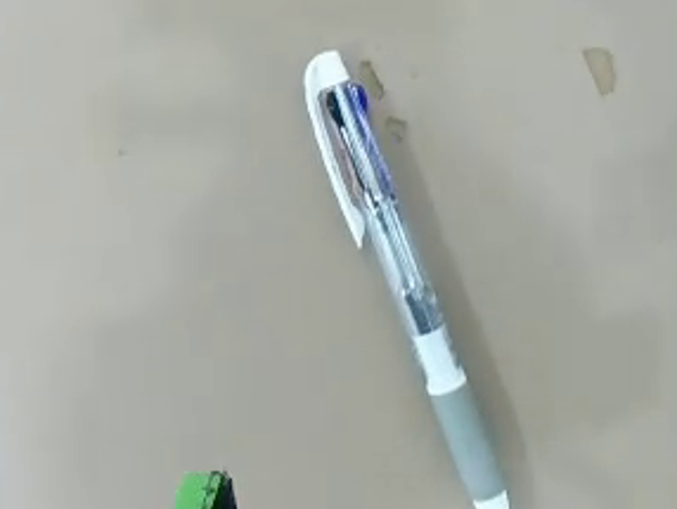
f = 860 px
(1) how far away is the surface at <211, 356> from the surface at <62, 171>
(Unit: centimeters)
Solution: 6.7 cm
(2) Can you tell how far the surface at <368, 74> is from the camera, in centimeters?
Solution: 21.6 cm
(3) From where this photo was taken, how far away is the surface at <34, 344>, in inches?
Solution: 9.8 in
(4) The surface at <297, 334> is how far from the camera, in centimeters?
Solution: 23.5 cm
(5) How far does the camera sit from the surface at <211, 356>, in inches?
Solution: 9.5 in
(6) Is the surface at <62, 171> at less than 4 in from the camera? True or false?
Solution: false
